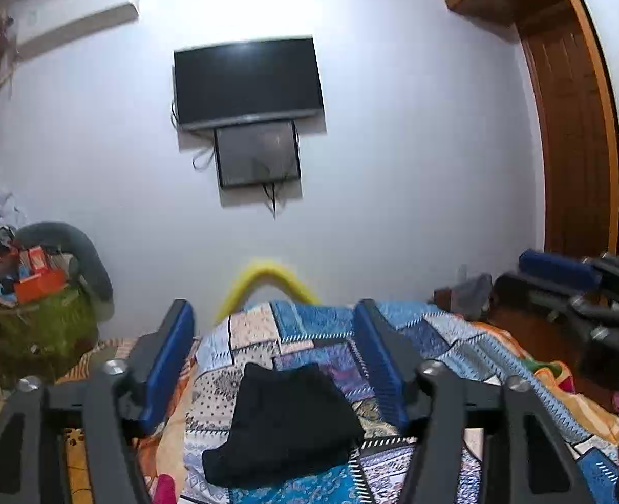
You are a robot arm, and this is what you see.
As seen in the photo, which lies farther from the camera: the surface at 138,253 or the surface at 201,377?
surface at 138,253
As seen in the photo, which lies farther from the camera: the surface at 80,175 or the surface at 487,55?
surface at 487,55
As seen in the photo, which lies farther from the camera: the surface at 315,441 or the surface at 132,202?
surface at 132,202
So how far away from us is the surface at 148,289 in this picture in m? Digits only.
1.55
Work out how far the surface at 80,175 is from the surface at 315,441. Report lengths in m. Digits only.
1.68
